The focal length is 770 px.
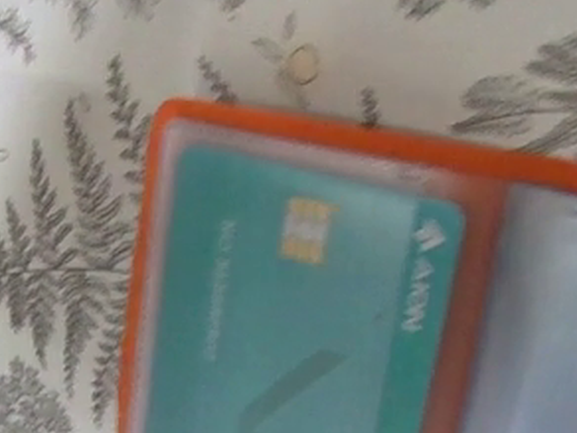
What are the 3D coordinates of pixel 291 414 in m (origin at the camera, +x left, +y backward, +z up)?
(-0.001, -0.139, -0.036)

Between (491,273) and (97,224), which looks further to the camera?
(97,224)

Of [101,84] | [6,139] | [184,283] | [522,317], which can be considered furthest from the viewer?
[6,139]

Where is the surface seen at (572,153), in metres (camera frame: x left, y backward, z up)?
(-0.046, -0.123, 0.010)

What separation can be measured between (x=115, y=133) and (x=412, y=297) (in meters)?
0.094

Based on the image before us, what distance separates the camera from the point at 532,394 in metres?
0.118

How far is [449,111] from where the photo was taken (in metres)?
0.136

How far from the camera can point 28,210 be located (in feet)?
0.702

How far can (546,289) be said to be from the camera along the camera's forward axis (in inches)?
4.57

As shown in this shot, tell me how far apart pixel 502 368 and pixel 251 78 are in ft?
0.261

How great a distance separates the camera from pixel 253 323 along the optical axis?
14.0cm

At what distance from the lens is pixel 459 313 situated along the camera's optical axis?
124 mm

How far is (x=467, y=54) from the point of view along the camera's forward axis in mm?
134

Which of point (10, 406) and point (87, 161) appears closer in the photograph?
point (87, 161)

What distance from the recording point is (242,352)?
0.142 meters

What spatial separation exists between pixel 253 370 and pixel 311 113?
51 mm

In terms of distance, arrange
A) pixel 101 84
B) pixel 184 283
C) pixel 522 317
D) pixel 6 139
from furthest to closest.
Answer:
1. pixel 6 139
2. pixel 101 84
3. pixel 184 283
4. pixel 522 317

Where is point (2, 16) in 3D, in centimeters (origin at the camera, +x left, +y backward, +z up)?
(7.8, -21.5, 5.4)

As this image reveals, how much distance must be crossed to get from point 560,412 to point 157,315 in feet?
0.248

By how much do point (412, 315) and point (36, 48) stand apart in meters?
0.132

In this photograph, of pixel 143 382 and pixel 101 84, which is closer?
pixel 143 382

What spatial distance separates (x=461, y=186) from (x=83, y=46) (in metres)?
0.113

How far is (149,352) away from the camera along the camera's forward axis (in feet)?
0.494
